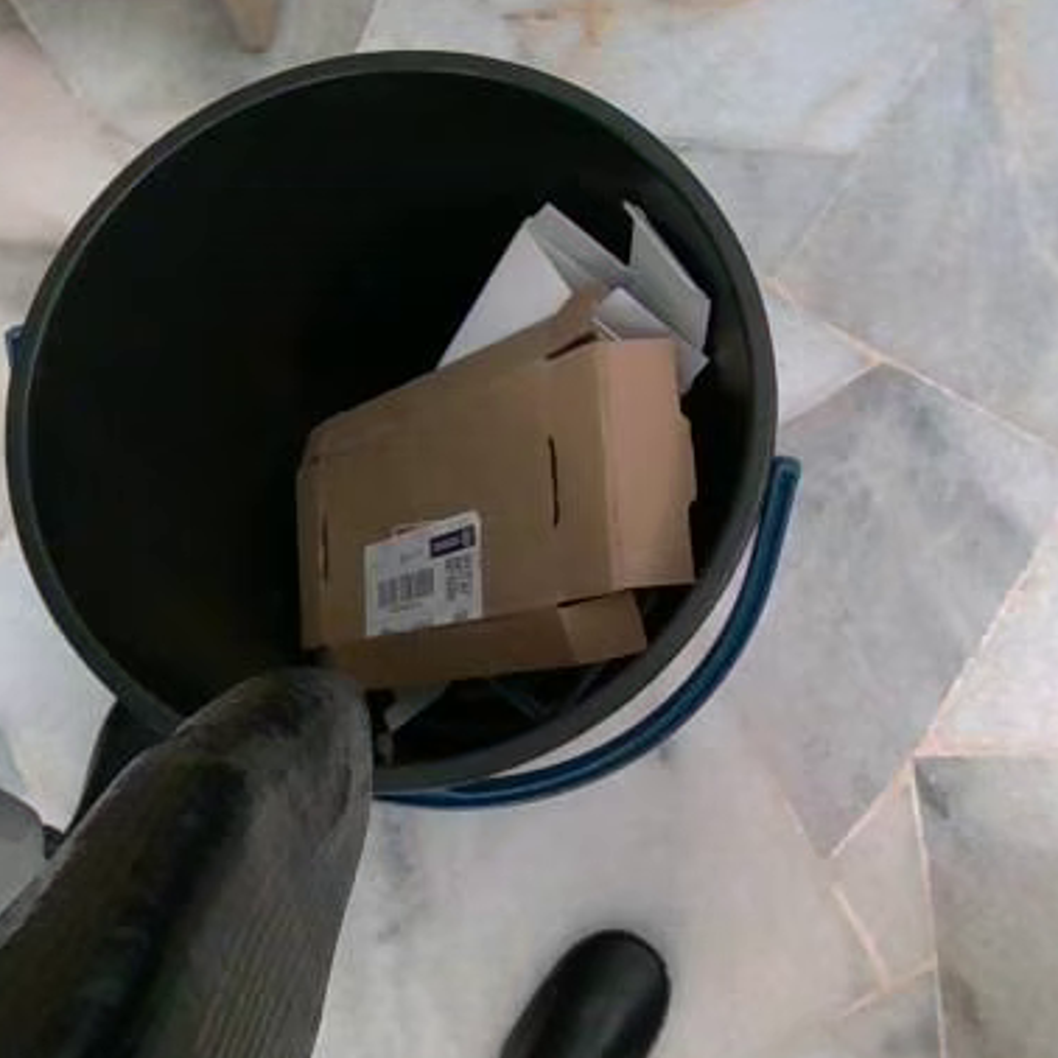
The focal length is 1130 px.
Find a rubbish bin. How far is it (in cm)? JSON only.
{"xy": [289, 256], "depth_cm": 50.6}
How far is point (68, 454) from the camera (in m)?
0.446
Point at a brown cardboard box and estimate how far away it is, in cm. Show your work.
Location: (488, 508)
Opposite edges: (473, 357), (513, 670)
Span in the image = √((513 - 473)² + (670 - 357)²) = 316 px
Real span ≈ 14.4 cm
Depth = focal length · real span / span in the image = 1130 · 14.4 / 316 = 51.5 cm
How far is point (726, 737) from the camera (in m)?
0.666
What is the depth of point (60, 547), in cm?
43.6
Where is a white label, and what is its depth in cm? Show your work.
Location: (426, 566)
Opposite edges: (415, 526), (430, 626)
Span in the image = √((430 - 415)² + (626 - 526)²) = 101 px
Real span ≈ 4.9 cm
Depth = focal length · real span / span in the image = 1130 · 4.9 / 101 = 54.8 cm
